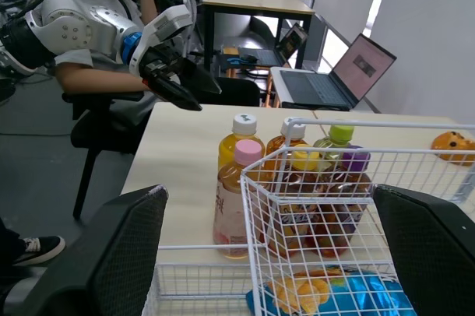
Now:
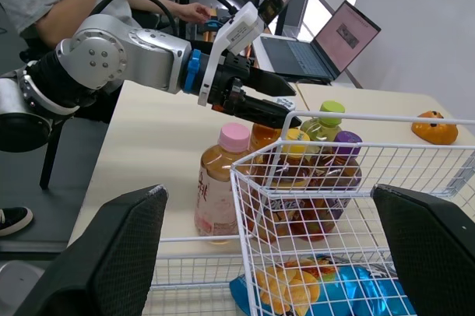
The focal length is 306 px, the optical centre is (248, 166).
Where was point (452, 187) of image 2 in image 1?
[461, 193]
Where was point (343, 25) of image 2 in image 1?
[359, 56]
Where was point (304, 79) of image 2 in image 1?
[323, 107]
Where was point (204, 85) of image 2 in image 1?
moved
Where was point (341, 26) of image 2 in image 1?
[357, 57]
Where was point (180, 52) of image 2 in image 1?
moved
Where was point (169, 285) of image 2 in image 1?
[187, 295]
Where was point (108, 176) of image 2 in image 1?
hidden
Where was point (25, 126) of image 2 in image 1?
moved
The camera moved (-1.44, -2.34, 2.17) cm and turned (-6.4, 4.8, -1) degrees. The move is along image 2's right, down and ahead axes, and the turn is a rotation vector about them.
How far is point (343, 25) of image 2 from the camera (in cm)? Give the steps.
Match in image 1: (359, 56)
Lens distortion: small
Without the rotation = (359, 56) rotated by (6.4, -4.8, 1) degrees = (337, 21)
Disparity in x = 337 - 343 = -6 px, too small to triangulate
Depth ~ 126.3 cm
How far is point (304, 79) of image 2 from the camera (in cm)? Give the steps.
Match in image 1: (323, 107)
Lens distortion: small
Without the rotation = (323, 107) rotated by (6.4, -4.8, 1) degrees = (299, 73)
Disparity in y = 73 - 79 = -6 px, too small to triangulate
Depth ~ 113.6 cm
